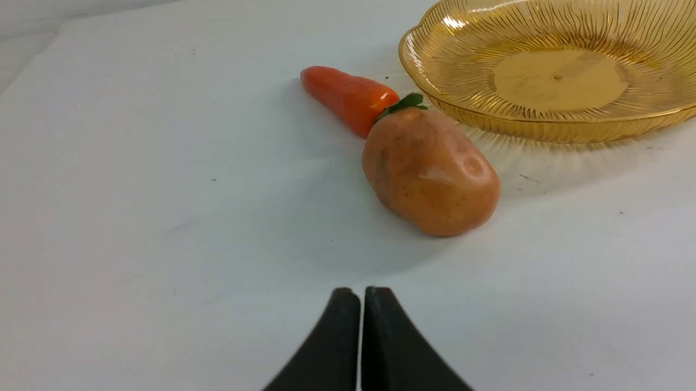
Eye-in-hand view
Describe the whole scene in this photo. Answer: A rounded brown item that looks like a potato and a pointed red-orange item that looks like a pepper or chili lie together on a white surface. A shiny gold-coloured dish with a ridged pattern is at the upper right. Two dark gripper fingers reach in from the bottom edge.
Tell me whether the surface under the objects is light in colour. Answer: Yes, it is.
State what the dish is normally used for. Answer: It is normally used for holding or serving food.
Report the point-to-point distance between point (87, 86) and the potato located at (429, 170). Answer: I'd say 0.410m.
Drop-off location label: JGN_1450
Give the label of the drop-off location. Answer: The drop-off location label is JGN_1450.
